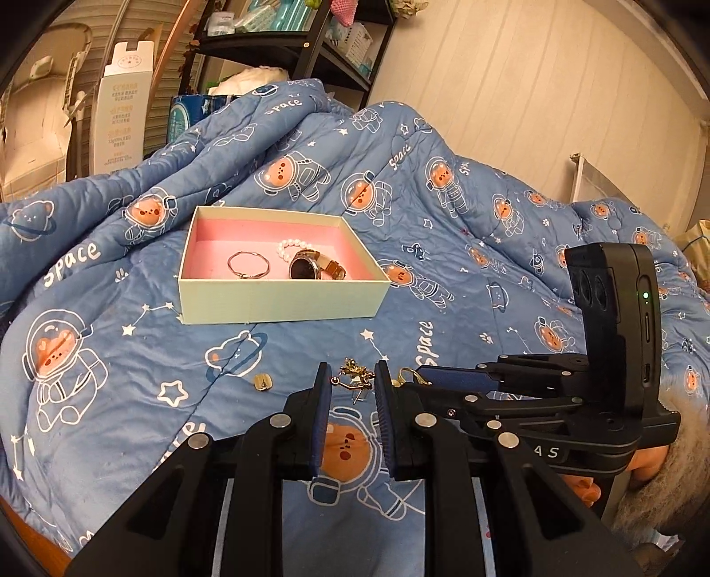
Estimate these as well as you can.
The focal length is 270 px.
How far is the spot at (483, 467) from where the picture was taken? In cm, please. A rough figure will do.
6 cm from the camera.
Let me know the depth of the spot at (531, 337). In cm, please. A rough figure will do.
Estimated at 37 cm.
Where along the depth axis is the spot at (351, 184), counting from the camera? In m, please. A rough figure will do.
About 0.42 m from the camera.
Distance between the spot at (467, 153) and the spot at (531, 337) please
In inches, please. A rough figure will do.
47 in
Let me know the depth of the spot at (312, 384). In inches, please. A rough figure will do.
The camera is 8 in from the spot at (312, 384).
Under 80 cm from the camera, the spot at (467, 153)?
No
